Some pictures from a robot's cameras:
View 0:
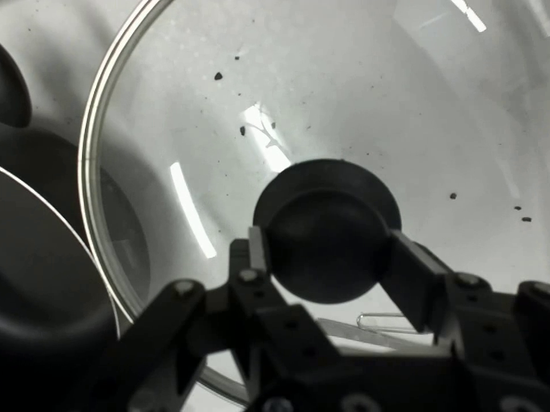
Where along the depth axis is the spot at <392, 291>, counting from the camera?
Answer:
16.4 centimeters
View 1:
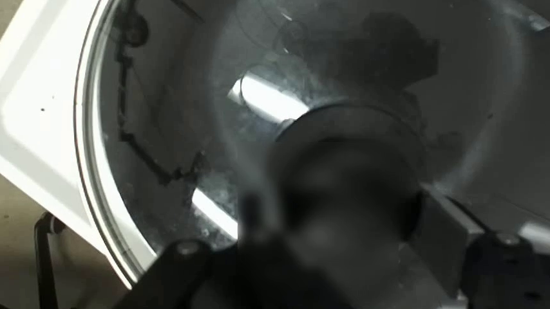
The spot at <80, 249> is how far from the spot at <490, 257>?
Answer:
142.7 centimeters
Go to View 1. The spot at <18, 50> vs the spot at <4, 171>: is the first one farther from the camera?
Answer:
No
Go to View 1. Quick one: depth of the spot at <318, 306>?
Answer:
9.1 centimeters
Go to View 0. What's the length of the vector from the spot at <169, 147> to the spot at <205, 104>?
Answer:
4.6 centimeters
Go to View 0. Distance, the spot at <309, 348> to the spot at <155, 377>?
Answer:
3.3 centimeters
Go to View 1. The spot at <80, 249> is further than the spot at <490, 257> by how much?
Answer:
125.5 centimeters
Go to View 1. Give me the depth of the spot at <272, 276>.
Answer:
10.1 centimeters
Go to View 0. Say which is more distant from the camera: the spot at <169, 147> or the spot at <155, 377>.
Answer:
The spot at <169, 147>
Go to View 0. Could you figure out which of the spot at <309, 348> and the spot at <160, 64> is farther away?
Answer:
The spot at <160, 64>
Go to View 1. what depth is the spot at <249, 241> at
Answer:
12.2 centimeters
